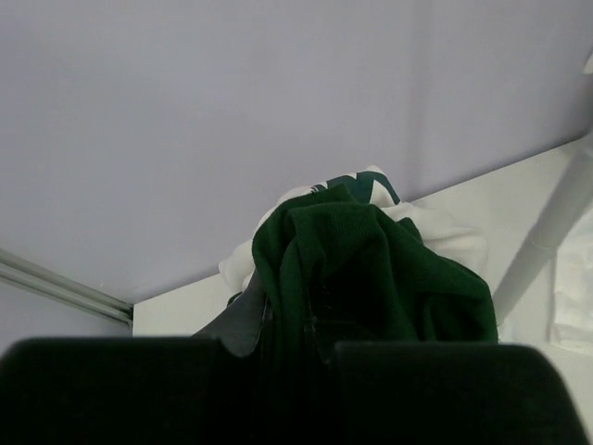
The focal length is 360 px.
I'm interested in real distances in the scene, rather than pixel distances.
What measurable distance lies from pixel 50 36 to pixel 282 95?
0.709 feet

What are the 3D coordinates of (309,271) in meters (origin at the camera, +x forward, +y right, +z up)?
(0.106, 0.003, -0.013)

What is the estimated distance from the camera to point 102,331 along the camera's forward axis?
660 mm

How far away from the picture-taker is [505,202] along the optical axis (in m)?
0.57

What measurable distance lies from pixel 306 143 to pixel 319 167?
52mm

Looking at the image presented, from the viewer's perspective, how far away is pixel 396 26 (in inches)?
14.27

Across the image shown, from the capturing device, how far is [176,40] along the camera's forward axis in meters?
0.33

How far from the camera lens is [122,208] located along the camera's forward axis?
1.603 ft

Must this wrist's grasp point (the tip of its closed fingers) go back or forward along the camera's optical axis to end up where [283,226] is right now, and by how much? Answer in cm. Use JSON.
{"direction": "back", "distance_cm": 2.5}

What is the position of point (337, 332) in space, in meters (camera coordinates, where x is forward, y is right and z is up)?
(0.078, 0.009, -0.023)

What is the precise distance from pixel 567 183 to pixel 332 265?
19.6 cm

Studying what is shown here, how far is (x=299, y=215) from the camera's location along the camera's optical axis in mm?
117

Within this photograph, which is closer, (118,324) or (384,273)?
(384,273)

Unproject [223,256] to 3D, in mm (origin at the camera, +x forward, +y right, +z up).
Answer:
(643, -132, -54)

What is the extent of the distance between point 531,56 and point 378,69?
19.7 cm

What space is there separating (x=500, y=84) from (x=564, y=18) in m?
0.09

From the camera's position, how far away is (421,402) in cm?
3.4

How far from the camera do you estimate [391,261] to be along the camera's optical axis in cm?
12.5

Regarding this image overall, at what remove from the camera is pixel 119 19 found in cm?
30.5

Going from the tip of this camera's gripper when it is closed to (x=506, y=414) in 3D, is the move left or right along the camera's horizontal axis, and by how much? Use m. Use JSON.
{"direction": "right", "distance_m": 0.019}

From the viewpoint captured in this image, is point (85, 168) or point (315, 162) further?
point (315, 162)

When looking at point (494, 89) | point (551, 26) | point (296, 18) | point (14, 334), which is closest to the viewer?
point (296, 18)

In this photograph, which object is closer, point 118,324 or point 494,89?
point 494,89

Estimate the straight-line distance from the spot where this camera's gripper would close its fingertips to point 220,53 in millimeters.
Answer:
281

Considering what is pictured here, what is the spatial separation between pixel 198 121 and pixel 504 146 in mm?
465

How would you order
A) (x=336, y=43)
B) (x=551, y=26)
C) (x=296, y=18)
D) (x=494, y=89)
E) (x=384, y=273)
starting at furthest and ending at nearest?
(x=494, y=89), (x=551, y=26), (x=336, y=43), (x=296, y=18), (x=384, y=273)

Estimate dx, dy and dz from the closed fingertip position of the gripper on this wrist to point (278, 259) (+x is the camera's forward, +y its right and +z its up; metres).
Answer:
(-0.032, -0.004, 0.009)
